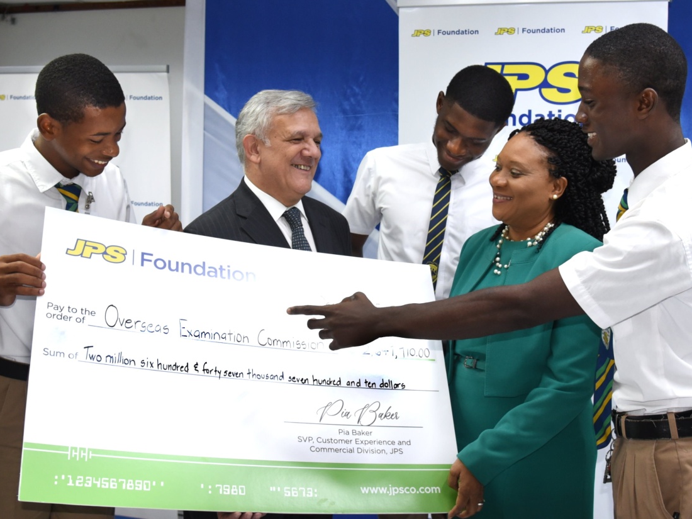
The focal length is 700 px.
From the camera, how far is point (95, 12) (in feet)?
19.5

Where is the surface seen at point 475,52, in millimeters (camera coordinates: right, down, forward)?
(745, -1186, 4008)

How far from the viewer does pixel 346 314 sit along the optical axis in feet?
6.68

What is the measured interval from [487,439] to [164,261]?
1088 mm

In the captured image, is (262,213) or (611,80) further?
(262,213)

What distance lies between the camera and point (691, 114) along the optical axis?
439cm

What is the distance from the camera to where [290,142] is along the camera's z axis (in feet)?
8.23

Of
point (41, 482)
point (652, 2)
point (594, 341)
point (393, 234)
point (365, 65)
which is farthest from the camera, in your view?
point (365, 65)

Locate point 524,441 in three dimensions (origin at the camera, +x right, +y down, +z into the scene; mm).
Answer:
(517, 529, 2026)

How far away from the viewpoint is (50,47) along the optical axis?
19.8ft

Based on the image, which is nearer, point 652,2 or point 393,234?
point 393,234

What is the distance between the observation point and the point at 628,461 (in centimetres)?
190

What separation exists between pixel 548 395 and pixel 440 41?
258cm

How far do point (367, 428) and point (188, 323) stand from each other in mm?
616

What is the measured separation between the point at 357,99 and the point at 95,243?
3.05 meters

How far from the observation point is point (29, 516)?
2326mm

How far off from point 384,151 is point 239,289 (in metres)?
1.52

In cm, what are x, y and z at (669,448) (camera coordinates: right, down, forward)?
(85, 50, 183)

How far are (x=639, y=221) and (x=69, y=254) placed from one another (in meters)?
1.54

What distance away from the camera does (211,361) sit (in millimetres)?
2018

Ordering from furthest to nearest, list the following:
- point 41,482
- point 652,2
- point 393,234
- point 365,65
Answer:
point 365,65 > point 652,2 > point 393,234 > point 41,482

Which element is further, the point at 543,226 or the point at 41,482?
the point at 543,226

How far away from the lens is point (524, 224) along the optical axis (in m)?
2.30
